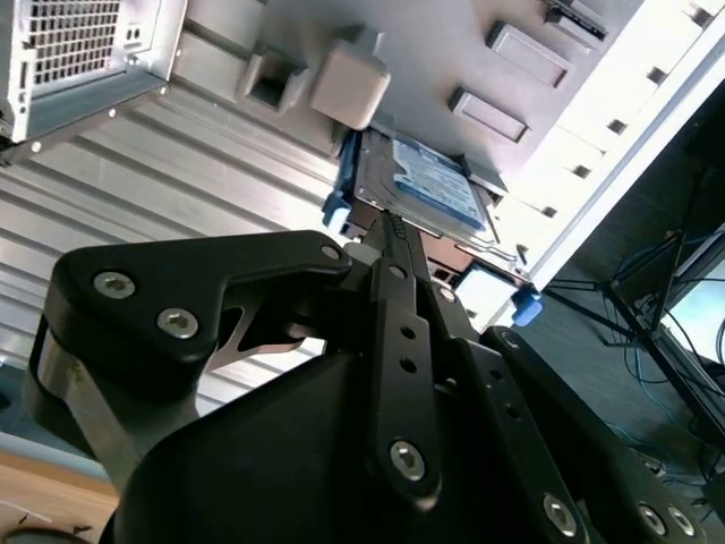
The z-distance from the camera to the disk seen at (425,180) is 0.264 meters.
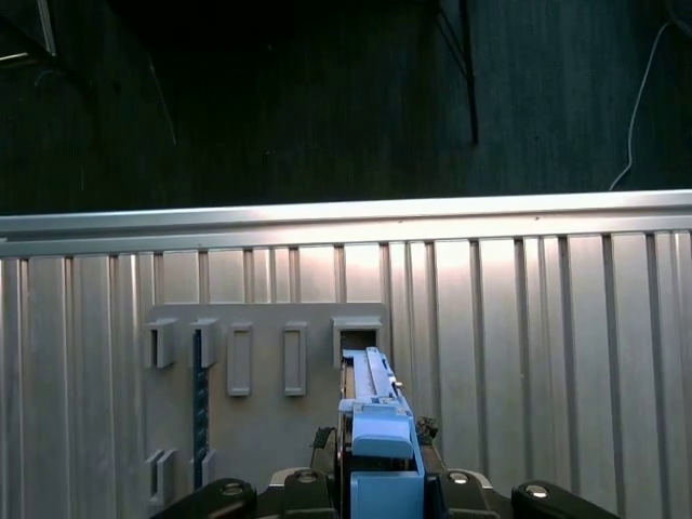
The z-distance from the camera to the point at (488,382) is 0.373 meters.
